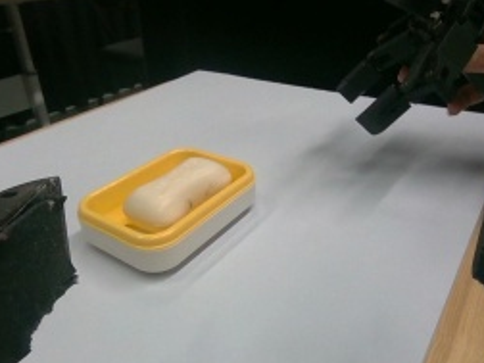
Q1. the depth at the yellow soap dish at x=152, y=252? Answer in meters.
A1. about 0.278 m

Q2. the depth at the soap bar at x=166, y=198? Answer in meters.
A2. about 0.311 m

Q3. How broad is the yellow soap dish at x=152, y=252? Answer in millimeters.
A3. about 135 mm

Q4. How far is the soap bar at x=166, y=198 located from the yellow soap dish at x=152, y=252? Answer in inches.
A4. about 1.9 in

